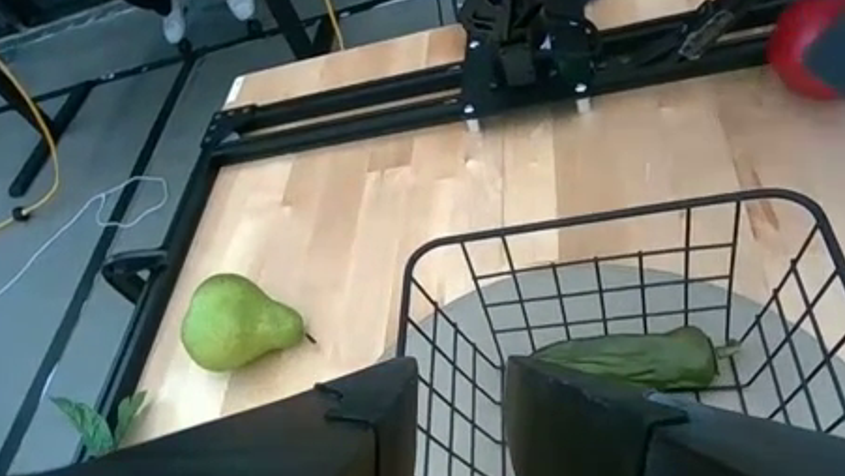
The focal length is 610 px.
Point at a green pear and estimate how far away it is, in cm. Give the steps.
Pixel: (238, 325)
Edges: (181, 340), (275, 302)
Apparent size = √((275 − 181)² + (340 − 302)²) = 101 px
True size ≈ 8.5 cm
Depth = focal length × true size ÷ apparent size = 610 × 8.5 ÷ 101 = 51.3 cm
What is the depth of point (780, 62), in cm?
49.9
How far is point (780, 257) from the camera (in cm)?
43.6
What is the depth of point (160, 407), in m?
0.567
